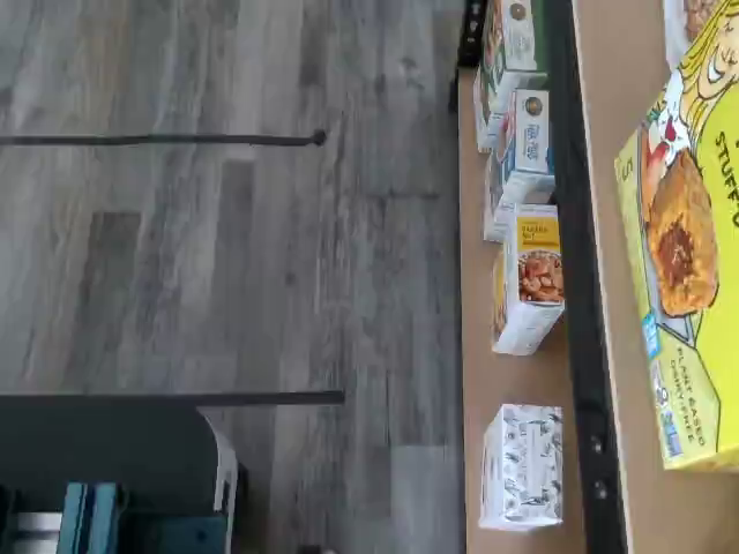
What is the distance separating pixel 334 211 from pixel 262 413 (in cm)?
33.8

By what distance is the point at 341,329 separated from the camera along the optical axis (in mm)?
1055

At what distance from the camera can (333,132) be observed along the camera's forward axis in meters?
1.17

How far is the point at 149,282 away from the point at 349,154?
1.253 feet

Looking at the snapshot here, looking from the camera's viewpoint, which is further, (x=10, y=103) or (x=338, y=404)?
(x=10, y=103)

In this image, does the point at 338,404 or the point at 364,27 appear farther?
the point at 364,27

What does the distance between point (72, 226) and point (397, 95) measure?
0.58 m

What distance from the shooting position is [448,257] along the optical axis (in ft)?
3.56

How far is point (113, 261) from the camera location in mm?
1112

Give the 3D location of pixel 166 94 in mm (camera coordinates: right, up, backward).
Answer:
(-367, 338, -1209)

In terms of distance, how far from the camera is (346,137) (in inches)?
45.91

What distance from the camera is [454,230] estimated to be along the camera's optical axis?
1.10 meters

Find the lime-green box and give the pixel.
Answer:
[682, 290]

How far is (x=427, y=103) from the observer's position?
118.3 centimetres

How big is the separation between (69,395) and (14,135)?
1.575 ft

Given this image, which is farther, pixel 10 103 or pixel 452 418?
pixel 10 103

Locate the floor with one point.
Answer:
(230, 254)

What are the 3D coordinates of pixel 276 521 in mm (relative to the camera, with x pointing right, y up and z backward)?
(-143, -322, -972)

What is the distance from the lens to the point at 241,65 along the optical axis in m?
1.23
